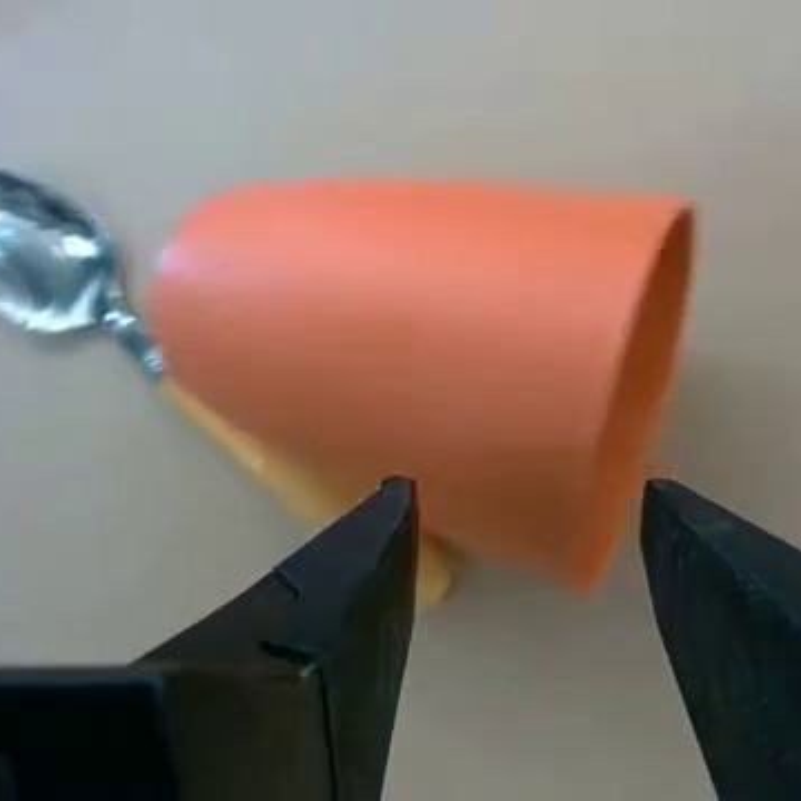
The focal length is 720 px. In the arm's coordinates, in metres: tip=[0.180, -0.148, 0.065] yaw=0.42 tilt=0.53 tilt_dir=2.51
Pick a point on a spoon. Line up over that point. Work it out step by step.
Spoon: pixel (25, 245)
Spot straight below the gripper: (560, 519)
Error right in the picture ≈ -0.171 m
Error up in the picture ≈ 0.076 m
Picture right, in the arm's axes = (cos(yaw), sin(yaw)) = (cos(0.42), sin(0.42)) = (0.913, 0.408)
Picture up, in the arm's axes = (-sin(yaw), cos(yaw)) = (-0.408, 0.913)
Move = error right · picture right + error up · picture up = -0.171 · (0.913, 0.408) + 0.076 · (-0.408, 0.913) = (-0.187, 0.000) m
Goal = tip + move = (0.180, -0.148) + (-0.187, 0.000) = (-0.007, -0.148) m
Length of the move = √((-0.187)² + 0.000²) = 0.187 m
Lined up before the move (within 0.02 m)? 0.187 ≥ 0.02, so no
